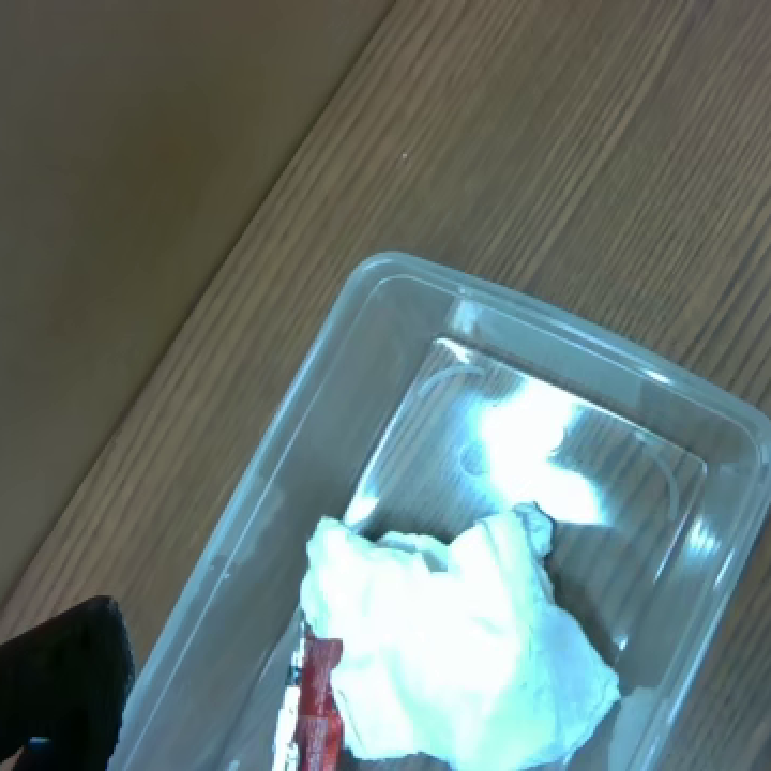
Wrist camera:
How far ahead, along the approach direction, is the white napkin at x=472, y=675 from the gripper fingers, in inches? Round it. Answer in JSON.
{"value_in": 6}

